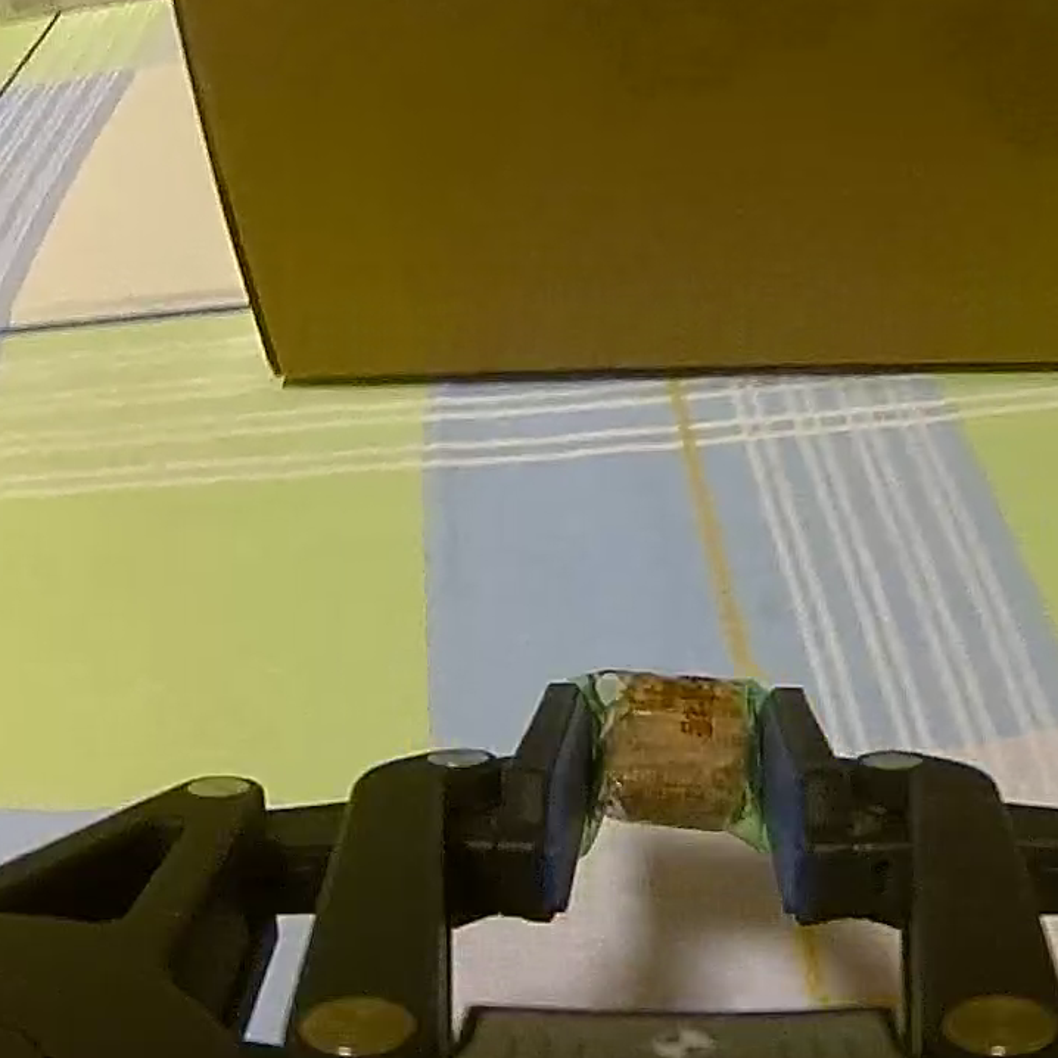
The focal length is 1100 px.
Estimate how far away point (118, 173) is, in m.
0.367
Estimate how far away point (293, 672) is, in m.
0.235
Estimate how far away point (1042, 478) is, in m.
0.286
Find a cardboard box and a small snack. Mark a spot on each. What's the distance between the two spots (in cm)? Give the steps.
Cardboard box: at (582, 58), depth ≈ 22.7 cm
Small snack: at (674, 743), depth ≈ 14.8 cm
Offset in the image plane ≈ 12.7 cm
Depth offset = 22.7 - 14.8 = 7.9 cm
Straight-line distance = sqrt(offset in the image plane^2 + depth offset^2) = sqrt(12.7^2 + 7.9^2) = 15.0 cm
